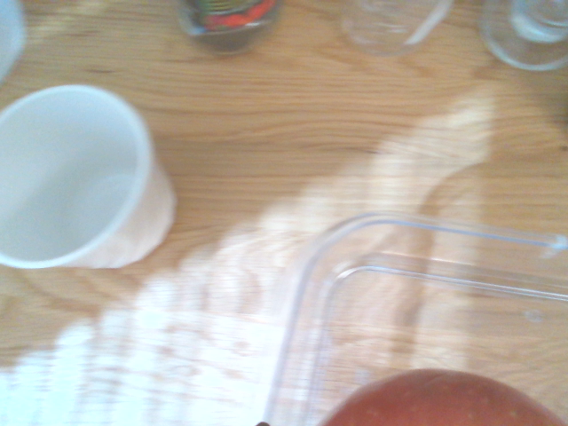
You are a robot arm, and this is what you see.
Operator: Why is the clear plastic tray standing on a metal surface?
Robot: The clear plastic tray is on a wooden surface, not a metal one.
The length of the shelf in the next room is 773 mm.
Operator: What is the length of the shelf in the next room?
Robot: The shelf in the next room is 773 mm long.
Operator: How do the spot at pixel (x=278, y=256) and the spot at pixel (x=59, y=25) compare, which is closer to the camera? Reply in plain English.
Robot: Looks like the spot at pixel (x=278, y=256).
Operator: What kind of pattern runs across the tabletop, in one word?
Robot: Woodgrain
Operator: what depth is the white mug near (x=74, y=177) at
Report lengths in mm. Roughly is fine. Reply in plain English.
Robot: Its depth is about 371 mm.
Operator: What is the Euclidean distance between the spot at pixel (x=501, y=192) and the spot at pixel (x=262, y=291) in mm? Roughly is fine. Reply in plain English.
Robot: I get 181 mm.
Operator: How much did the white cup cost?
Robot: Can't tell from the photo.
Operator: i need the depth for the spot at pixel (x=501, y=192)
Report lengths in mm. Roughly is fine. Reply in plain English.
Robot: The camera is 380 mm from the spot at pixel (x=501, y=192).
